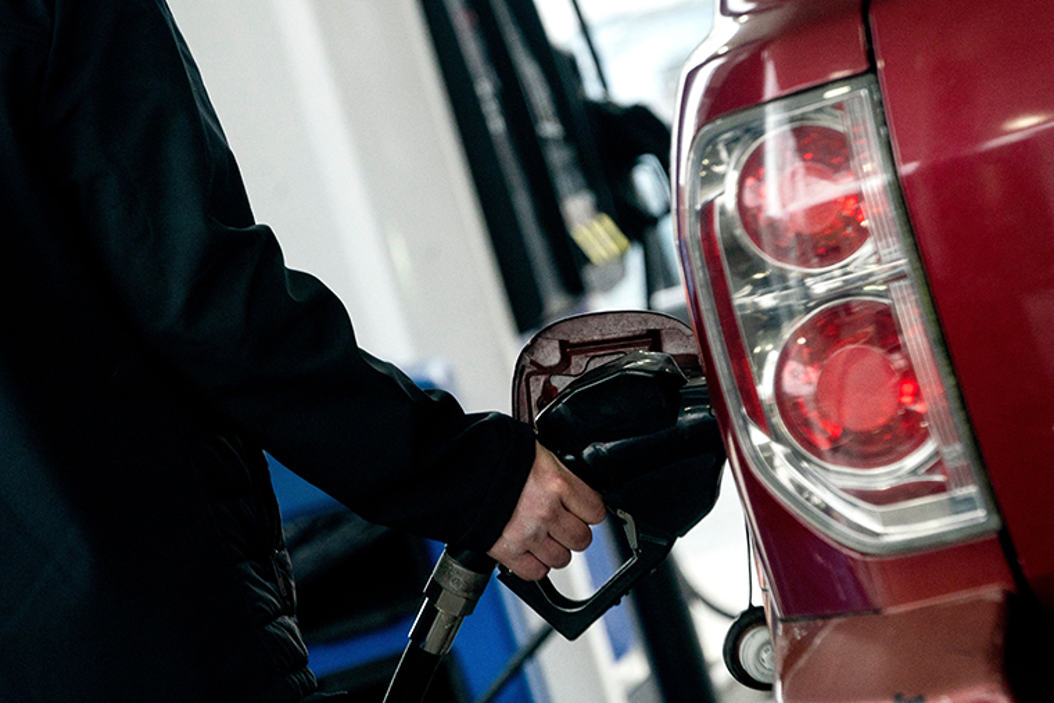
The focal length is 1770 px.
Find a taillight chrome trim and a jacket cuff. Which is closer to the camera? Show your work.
Taillight chrome trim: pixel (852, 279), depth ≈ 128.4 cm
Jacket cuff: pixel (501, 491), depth ≈ 153.8 cm
Comparison: 128.4 < 153.8
Closer: taillight chrome trim
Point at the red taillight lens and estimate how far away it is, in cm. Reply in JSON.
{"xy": [827, 323], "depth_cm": 129.6}
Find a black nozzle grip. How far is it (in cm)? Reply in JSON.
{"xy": [595, 603], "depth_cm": 154.8}
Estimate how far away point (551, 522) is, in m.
1.558
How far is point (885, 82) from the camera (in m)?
1.261
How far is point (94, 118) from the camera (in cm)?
143.5
